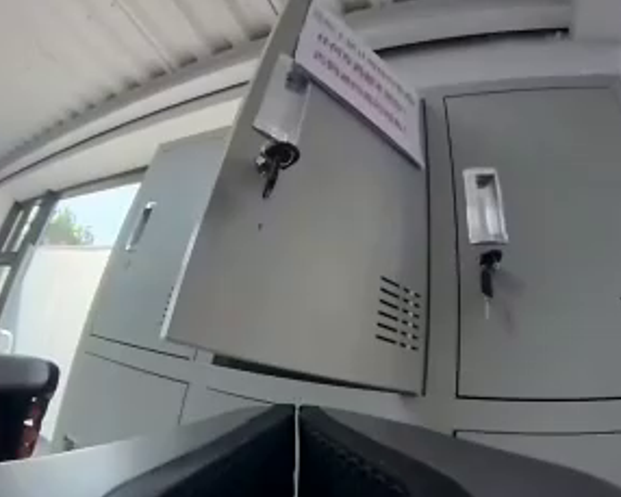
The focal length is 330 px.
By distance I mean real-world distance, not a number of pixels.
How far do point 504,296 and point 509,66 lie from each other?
116.6 centimetres

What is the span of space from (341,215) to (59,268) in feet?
8.508

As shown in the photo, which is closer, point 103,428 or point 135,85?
point 103,428

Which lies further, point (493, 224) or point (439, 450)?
point (493, 224)

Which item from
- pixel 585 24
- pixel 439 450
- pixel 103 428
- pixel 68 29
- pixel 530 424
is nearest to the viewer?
pixel 439 450

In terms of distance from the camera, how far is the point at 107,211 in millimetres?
2106

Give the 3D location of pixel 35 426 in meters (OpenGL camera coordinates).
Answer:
(-0.241, -0.159, -0.218)

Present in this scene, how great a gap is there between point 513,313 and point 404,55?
130.5 centimetres

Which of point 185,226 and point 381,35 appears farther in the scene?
point 381,35

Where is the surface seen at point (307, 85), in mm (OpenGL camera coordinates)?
(-3, 161, -303)

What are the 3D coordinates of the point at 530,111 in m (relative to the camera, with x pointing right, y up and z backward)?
(0.307, 0.189, -0.386)

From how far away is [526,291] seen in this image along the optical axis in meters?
0.302

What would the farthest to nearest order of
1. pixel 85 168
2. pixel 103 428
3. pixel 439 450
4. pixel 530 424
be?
pixel 85 168
pixel 103 428
pixel 530 424
pixel 439 450

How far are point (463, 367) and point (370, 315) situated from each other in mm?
112

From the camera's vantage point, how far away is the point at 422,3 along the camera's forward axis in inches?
45.40

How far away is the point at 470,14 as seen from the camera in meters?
1.036

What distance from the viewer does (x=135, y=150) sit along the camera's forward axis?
1931 mm

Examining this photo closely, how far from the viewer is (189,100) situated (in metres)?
1.635

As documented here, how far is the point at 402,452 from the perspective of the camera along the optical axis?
7.6 cm

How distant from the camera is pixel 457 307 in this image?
32.4 centimetres

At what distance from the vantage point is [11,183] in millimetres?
2579

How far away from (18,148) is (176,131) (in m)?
2.220

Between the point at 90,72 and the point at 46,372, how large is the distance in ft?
7.453
